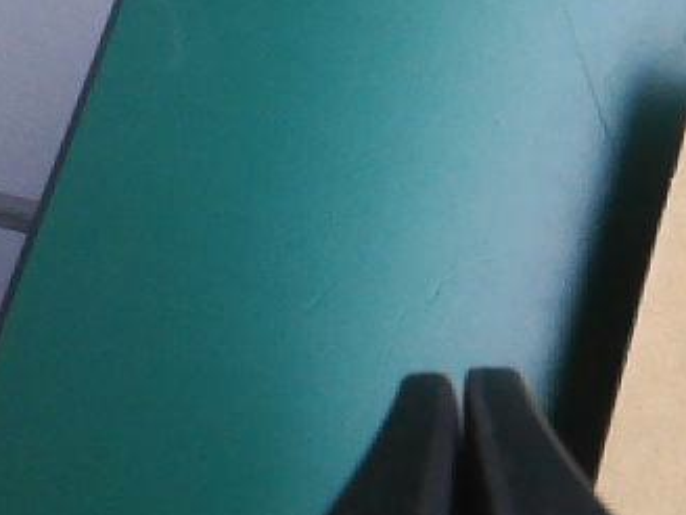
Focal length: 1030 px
Query: How far away does pixel (222, 185) sit from the point where this was shot, in centimeters? No need to be exact.
Result: 33 cm
Query: From the camera, how far is pixel (308, 474), in centimeters? No need to be exact.
Result: 32 cm
Query: Distance from pixel (11, 76) to pixel (308, 474), in centimeters? No need to be exact.
Result: 16 cm
Query: Estimate the real-world distance between pixel (304, 287) and pixel (350, 461). (Unit: centimeters) No need to be exact.
Result: 5 cm
Query: Range to pixel (11, 76), in centimeters? No need to be exact.
Result: 34 cm
Query: Tell me the distance from the viewpoint to pixel (304, 287). (Unit: centimeters) No need to be exact.
Result: 33 cm
